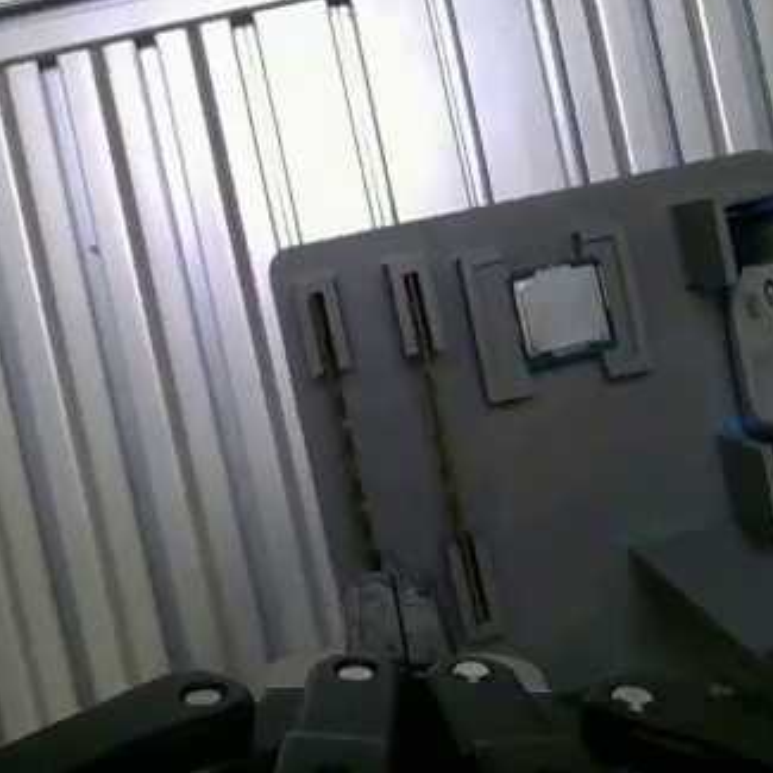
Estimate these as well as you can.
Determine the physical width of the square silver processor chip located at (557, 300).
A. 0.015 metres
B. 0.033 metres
B
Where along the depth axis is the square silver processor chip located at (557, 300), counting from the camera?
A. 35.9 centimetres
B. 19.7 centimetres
A
